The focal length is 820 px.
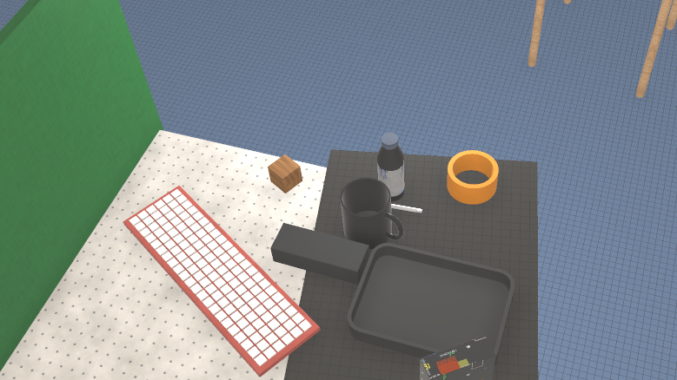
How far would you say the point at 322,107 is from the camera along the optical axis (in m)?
2.865

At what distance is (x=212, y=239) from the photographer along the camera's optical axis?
4.996ft

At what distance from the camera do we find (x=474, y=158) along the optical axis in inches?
62.03

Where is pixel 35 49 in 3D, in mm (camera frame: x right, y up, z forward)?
(-480, 223, 1304)

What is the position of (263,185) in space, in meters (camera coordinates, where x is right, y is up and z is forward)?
(-0.147, 0.009, 1.621)

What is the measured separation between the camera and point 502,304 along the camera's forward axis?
1406 mm

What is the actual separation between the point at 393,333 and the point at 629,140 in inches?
62.51

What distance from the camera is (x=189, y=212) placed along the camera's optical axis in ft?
5.137

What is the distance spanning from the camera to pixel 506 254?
147.4cm

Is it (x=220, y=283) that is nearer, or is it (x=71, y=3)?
(x=71, y=3)

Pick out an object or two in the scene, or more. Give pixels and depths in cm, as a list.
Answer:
- block [321, 253]: 145.2 cm
- bottle [391, 166]: 148.9 cm
- cube [285, 173]: 157.6 cm

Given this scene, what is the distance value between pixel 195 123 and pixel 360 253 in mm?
1551

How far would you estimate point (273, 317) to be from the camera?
1.408m

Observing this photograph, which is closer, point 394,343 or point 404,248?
point 394,343

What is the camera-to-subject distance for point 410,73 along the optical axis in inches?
115.75

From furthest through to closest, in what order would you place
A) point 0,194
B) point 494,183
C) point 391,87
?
point 391,87
point 494,183
point 0,194

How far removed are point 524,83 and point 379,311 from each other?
5.453 ft

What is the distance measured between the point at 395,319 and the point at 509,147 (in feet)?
4.615
